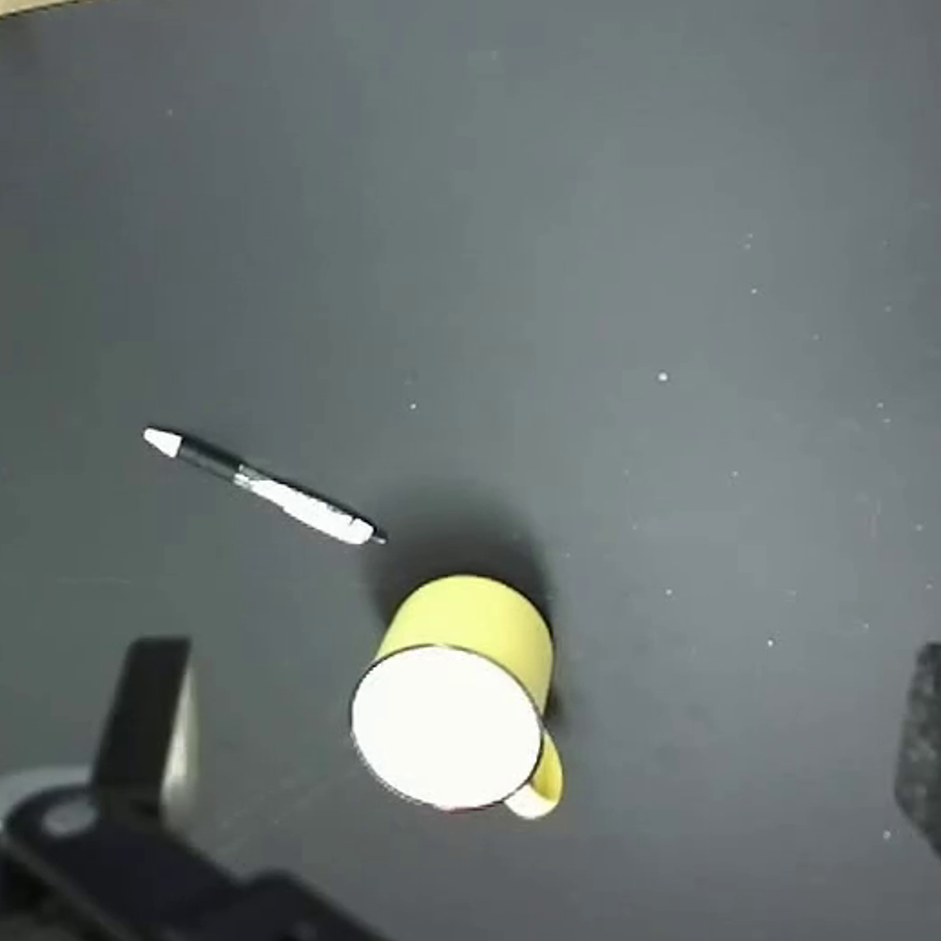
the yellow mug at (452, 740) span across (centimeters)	9.6
